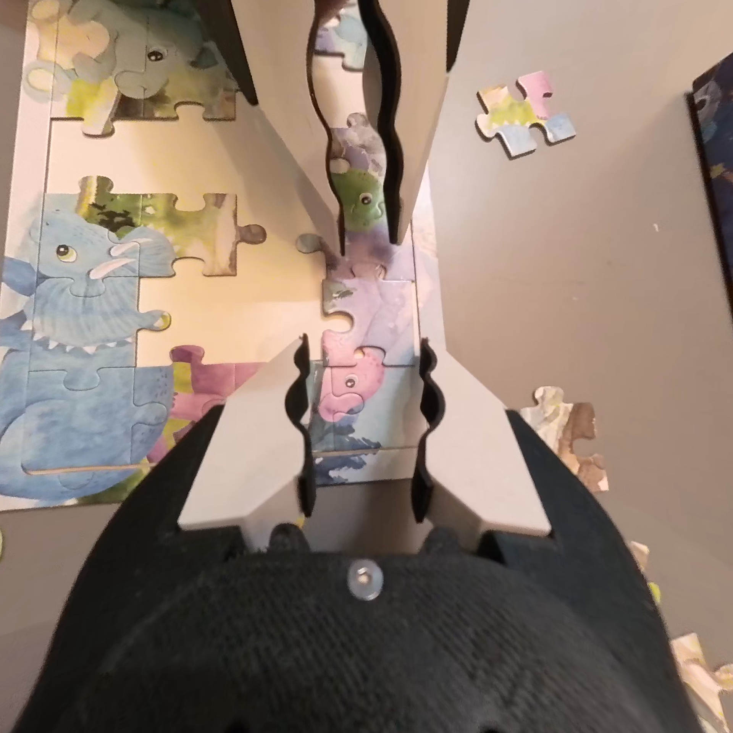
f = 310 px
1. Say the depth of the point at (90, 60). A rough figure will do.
17 cm
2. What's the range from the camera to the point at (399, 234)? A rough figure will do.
15 cm
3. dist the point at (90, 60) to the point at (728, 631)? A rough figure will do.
44 cm
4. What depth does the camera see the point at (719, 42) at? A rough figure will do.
20 cm
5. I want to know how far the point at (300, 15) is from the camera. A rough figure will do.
9 cm
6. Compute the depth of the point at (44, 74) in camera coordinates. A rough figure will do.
16 cm
